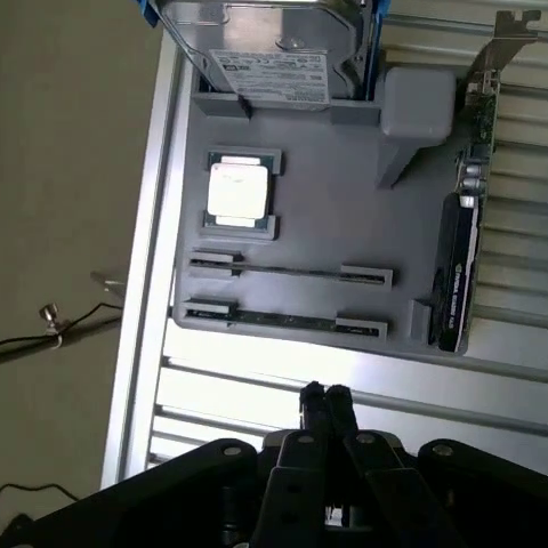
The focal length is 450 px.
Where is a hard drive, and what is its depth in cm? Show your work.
Pixel: (270, 74)
Endpoints: (186, 54), (372, 54)
Apparent size = 372 - 186 = 186 px
Actual size ~ 10.2 cm
Distance from the camera = focal length * actual size / apparent size = 450 * 10.2 / 186 = 24.7 cm
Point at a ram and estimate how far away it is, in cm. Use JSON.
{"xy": [281, 321], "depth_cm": 32.7}
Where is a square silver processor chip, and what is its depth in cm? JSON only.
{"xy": [236, 192], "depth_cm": 31.7}
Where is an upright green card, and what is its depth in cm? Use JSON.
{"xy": [457, 268], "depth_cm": 24.7}
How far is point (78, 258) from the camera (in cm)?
126.1
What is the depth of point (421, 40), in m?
0.322
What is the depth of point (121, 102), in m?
1.236
